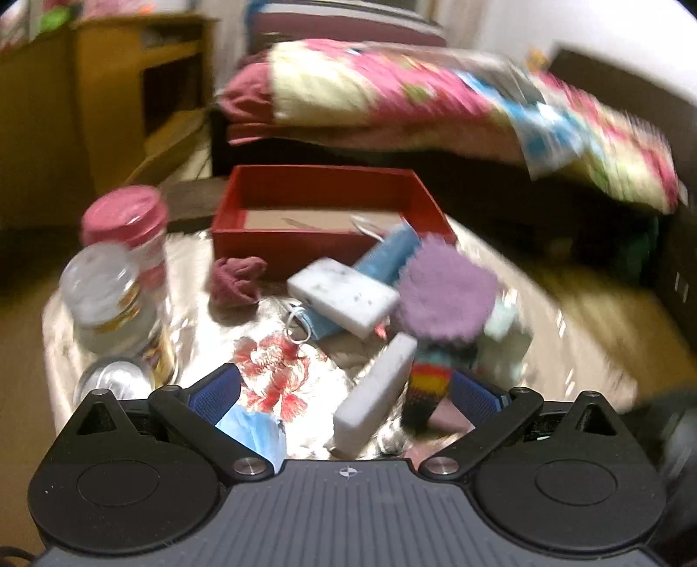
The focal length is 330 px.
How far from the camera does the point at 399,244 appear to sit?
33.7 cm

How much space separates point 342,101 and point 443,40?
2.724 m

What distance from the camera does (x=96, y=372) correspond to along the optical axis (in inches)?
5.57

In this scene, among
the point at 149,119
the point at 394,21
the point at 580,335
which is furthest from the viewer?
the point at 394,21

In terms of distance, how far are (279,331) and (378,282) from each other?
0.369 ft

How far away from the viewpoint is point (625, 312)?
87.6 centimetres

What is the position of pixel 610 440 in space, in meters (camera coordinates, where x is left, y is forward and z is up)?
(-0.064, 0.054, -0.036)

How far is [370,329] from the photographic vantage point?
0.949ft

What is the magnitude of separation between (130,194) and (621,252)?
159.0 cm

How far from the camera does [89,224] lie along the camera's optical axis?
0.642ft

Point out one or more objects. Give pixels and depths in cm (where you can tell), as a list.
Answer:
- pink-capped jar [131,227]: 20.8 cm
- blue cloth [388,253]: 34.1 cm
- white sponge block [375,401]: 22.8 cm
- clear bottle [109,301]
- tabletop [209,266]
- red box [327,210]: 50.2 cm

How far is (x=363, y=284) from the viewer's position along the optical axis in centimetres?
32.0

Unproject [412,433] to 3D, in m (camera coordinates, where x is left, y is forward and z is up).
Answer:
(-0.058, 0.269, -0.124)

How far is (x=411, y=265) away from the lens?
13.08 inches

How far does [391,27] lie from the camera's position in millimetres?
2094

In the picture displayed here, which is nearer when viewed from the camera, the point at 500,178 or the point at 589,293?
the point at 500,178

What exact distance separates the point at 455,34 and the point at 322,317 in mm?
3200

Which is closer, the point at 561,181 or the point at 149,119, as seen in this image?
the point at 561,181
